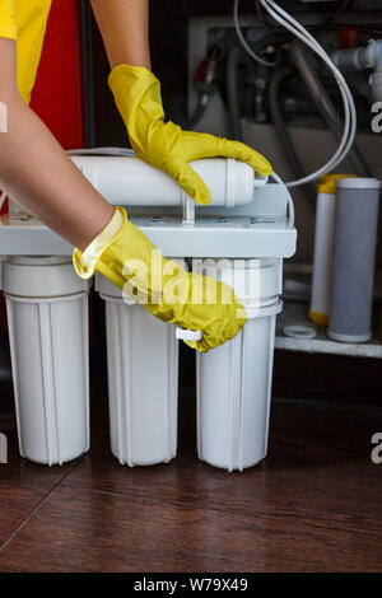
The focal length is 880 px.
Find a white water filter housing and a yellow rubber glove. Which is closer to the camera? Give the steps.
White water filter housing: pixel (140, 379), depth ~ 124.7 cm
Yellow rubber glove: pixel (162, 284), depth ~ 112.6 cm
Compare the depths: 112.6 < 124.7
Answer: yellow rubber glove
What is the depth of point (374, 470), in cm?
129.5
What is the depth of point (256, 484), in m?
1.257
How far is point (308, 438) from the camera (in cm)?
139.0
